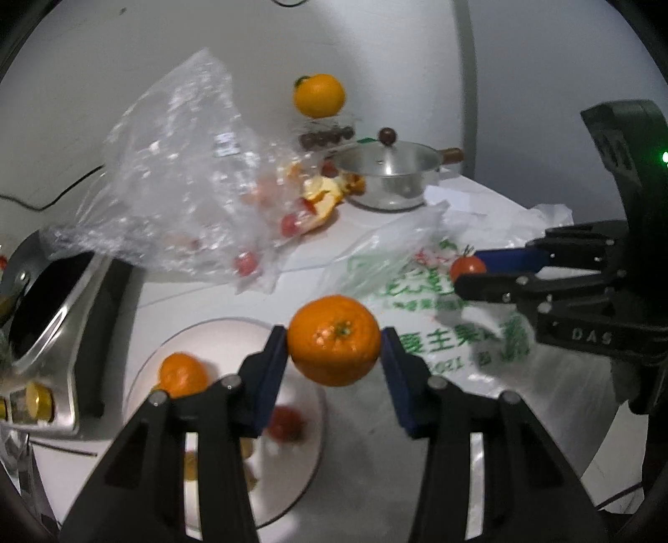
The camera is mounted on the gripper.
<question>Could you estimate how far the spot at pixel x=222, y=189 is from the camera (centimetres)? Format: JSON</question>
<answer>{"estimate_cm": 25.6}</answer>
<question>I'm wondering how far the spot at pixel x=222, y=189 is from the spot at pixel x=173, y=339. Give it in centimetres. Format: JSON</question>
<answer>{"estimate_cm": 16.7}</answer>
<question>does the spot at pixel x=410, y=340 sit closer to the lens than the spot at pixel x=199, y=177 does
Format: JSON</question>
<answer>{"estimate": true}</answer>
